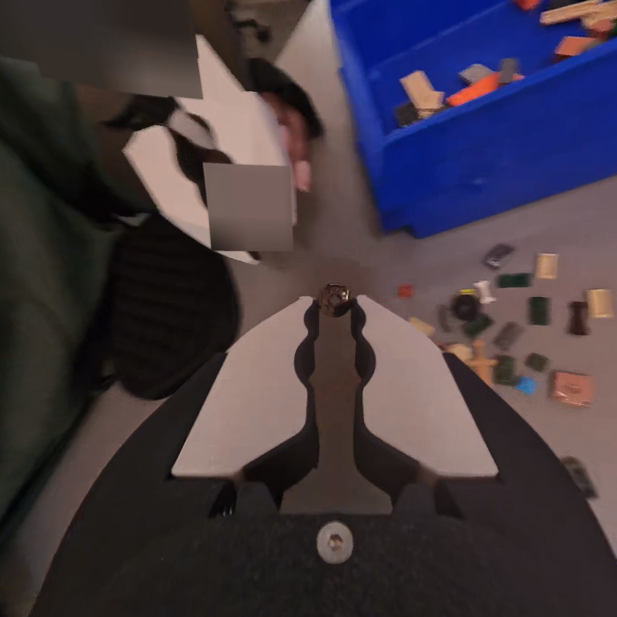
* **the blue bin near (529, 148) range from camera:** 14.4 cm
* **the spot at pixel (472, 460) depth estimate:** 6.1 cm
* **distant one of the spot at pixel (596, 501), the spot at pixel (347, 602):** the spot at pixel (596, 501)
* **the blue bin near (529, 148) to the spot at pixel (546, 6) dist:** 19.6 cm
